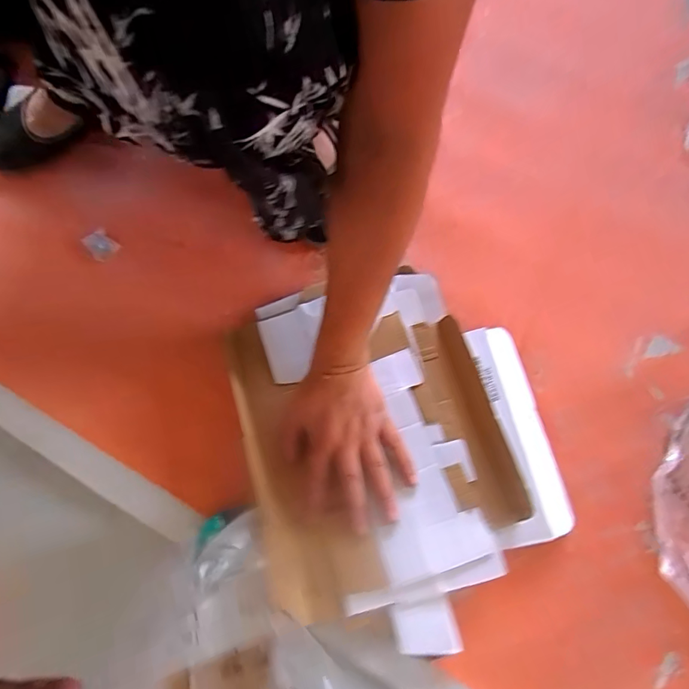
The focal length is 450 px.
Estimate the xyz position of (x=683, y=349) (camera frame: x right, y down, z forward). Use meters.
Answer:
(0.369, 0.006, 0.491)

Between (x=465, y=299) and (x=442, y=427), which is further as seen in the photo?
(x=465, y=299)

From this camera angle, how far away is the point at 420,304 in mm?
502

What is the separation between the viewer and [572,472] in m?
0.458

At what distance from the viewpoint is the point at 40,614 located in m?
0.481

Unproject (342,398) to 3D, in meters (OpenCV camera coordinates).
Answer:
(-0.002, 0.054, 0.448)

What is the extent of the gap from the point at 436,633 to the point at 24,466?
475 mm

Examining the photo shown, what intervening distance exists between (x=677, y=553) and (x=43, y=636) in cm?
65.0

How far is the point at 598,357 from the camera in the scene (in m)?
0.510

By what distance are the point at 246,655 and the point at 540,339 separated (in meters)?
0.417

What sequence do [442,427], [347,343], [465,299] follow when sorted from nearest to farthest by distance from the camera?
[347,343], [442,427], [465,299]

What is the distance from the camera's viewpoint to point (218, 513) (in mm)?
472

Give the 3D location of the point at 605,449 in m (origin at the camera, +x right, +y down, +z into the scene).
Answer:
(0.265, 0.106, 0.457)

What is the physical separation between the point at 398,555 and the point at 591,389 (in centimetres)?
27.0

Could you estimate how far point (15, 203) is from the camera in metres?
0.589

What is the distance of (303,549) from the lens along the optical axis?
440 millimetres

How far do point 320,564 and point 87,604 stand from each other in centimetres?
27.6

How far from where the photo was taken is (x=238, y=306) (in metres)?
0.541

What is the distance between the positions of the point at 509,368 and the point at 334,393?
0.630 ft

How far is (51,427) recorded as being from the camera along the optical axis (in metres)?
0.512

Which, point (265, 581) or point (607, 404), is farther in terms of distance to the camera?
point (607, 404)

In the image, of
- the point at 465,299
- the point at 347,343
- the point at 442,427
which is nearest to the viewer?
the point at 347,343
